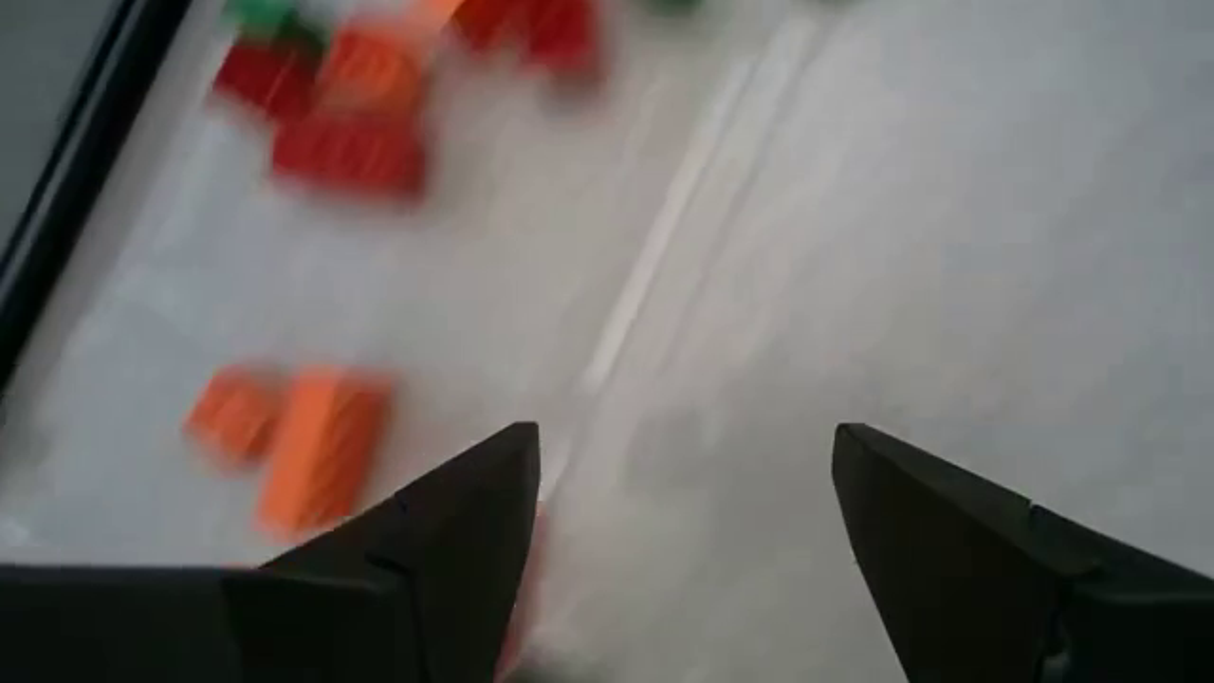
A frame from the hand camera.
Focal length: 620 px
**Would turning the camera right reduce the error in centring the orange block at (338, 399)?**
No

**Which of the orange block at (338, 399) or the red block at (262, 78) has the larger y coordinate if y increases downward in the image?**
The orange block

**Would the red block at (262, 78) be cut away before the middle if you cropped the photo bit by bit from its left side?**
Yes

